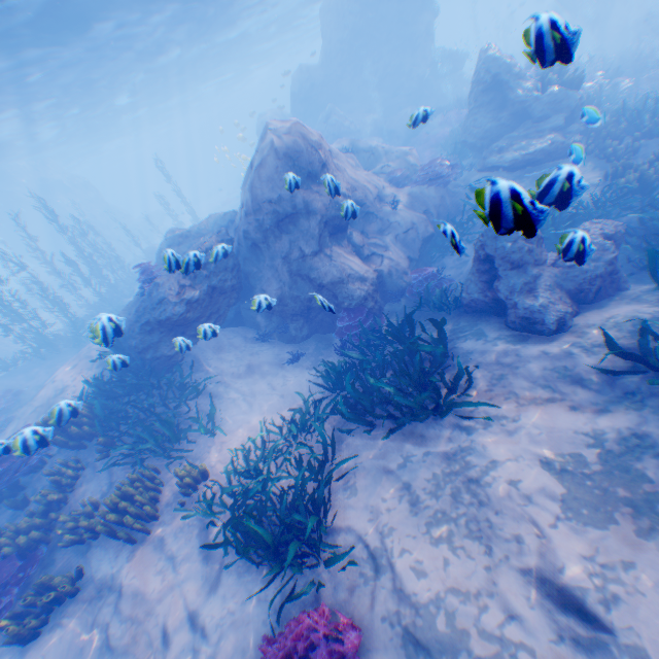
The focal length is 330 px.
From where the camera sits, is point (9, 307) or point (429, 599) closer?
point (429, 599)

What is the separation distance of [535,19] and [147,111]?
49.7 metres

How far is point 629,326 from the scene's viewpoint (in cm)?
601

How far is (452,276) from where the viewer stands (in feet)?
37.2

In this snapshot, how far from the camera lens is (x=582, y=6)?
2598cm

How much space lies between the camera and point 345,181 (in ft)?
35.9

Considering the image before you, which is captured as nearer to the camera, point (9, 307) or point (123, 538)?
point (123, 538)

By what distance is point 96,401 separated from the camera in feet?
29.1

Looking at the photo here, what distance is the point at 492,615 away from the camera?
370 cm

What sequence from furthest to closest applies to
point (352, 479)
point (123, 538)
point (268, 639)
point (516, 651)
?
1. point (123, 538)
2. point (352, 479)
3. point (268, 639)
4. point (516, 651)

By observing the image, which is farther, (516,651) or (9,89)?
(9,89)

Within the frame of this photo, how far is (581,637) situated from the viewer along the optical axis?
10.8 ft

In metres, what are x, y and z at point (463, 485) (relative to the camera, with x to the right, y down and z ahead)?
(2.02, 2.35, 4.96)

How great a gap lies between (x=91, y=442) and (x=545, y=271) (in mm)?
12145

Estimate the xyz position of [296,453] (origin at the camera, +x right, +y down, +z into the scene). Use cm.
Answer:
(-76, 282, 748)

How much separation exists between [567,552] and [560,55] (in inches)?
209

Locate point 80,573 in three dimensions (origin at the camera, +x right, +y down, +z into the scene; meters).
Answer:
(-4.96, 4.86, 6.58)

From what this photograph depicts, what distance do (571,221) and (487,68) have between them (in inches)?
339

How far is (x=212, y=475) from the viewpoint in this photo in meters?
7.62

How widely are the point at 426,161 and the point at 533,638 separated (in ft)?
75.0

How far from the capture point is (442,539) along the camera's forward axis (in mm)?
4512

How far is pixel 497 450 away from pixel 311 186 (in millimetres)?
8241

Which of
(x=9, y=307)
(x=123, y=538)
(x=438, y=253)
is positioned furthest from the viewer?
(x=9, y=307)
